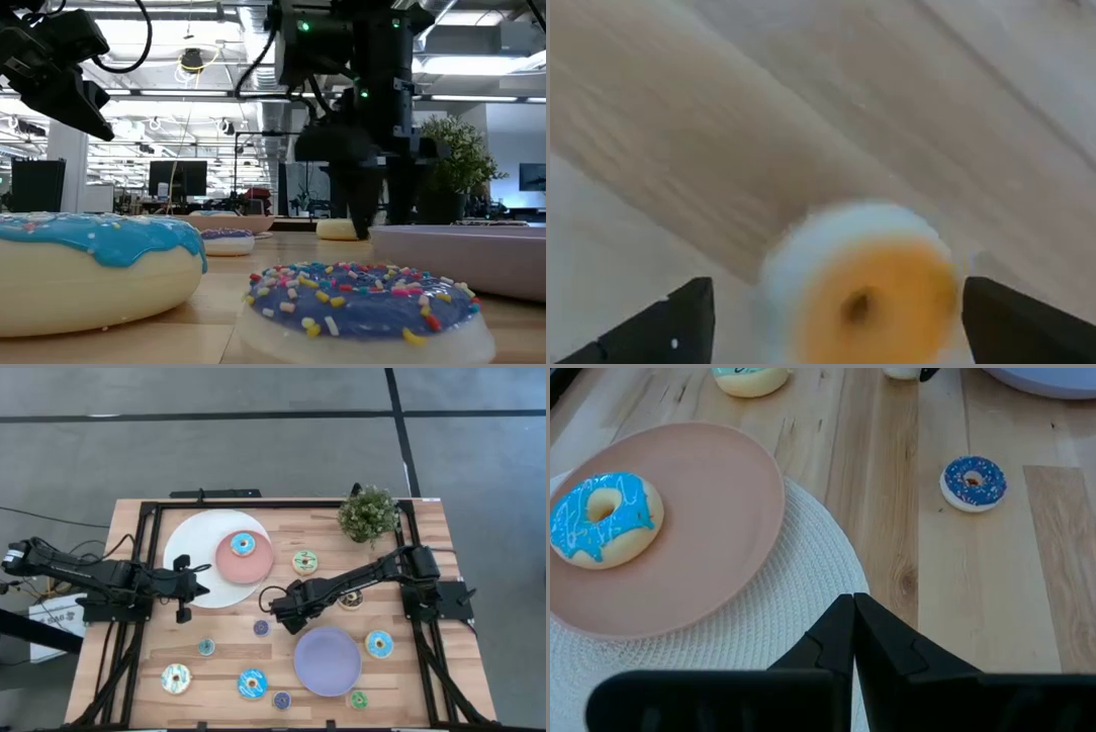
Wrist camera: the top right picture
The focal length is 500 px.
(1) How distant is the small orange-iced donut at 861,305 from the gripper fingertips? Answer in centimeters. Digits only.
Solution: 0.8
